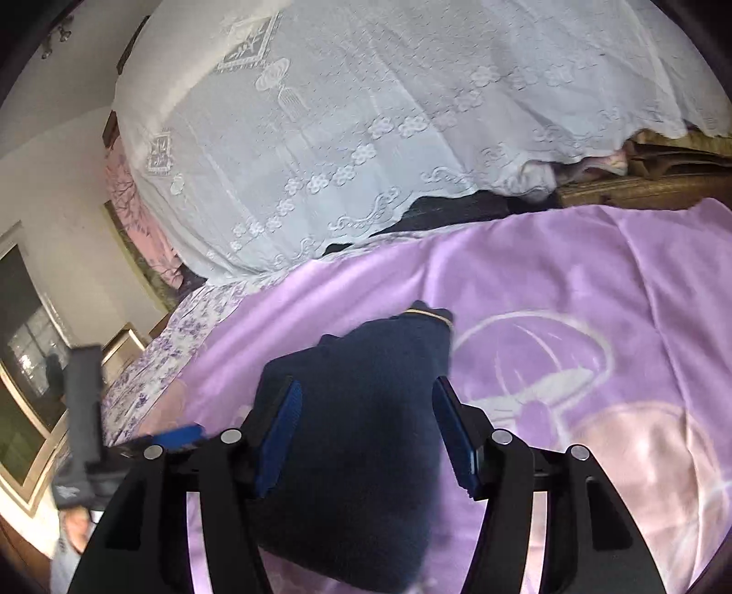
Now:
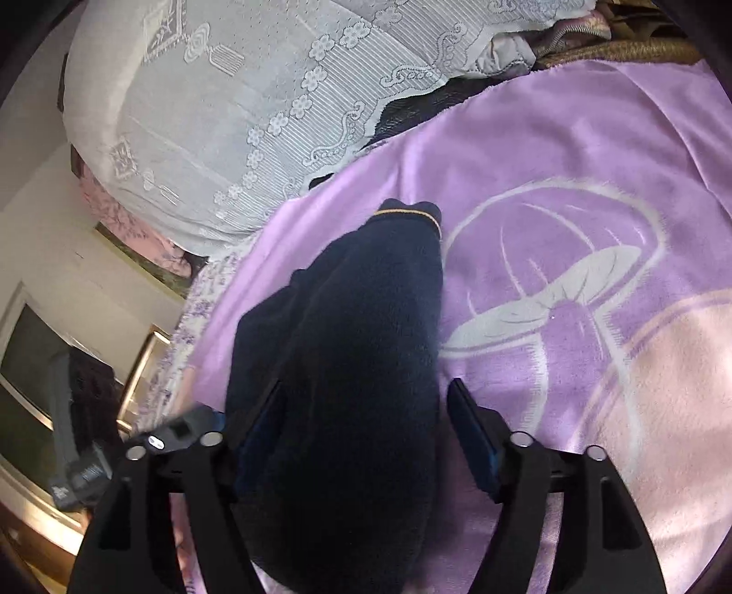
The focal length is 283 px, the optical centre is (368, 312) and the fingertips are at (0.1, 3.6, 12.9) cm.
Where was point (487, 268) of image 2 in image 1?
[484, 368]
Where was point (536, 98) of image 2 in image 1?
[547, 237]
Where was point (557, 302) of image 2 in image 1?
[529, 400]
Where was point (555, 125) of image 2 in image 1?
[556, 267]
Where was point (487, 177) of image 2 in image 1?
[496, 298]
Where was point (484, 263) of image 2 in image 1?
[482, 364]
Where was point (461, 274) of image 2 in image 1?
[463, 369]
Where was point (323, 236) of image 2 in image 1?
[345, 308]
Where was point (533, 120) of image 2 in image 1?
[541, 257]
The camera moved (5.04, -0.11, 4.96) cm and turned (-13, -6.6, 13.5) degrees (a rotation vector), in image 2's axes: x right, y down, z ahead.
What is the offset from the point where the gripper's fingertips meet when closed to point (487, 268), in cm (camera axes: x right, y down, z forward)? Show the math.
In image 1: (484, 368)
Lens distortion: too large to triangulate
Depth ≈ 14.6 cm
Right of the camera ≈ 6.6 cm
Down from the camera ≈ -2.4 cm
From the fingertips = (right, down, depth) - fingertips = (6.6, -2.4, 14.6) - (0.1, 3.6, 12.9) = (6.5, -6.0, 1.7) cm
Between the fingers? no
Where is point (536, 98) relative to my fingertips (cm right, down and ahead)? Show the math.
In image 1: (547, 237)
Lens distortion: too large to triangulate
Depth ≈ 14.6 cm
Right of the camera ≈ 13.5 cm
Down from the camera ≈ -17.2 cm
From the fingertips = (right, down, depth) - fingertips = (13.5, -17.2, 14.6) - (0.1, 3.6, 12.9) = (13.4, -20.8, 1.7) cm
Between the fingers? no
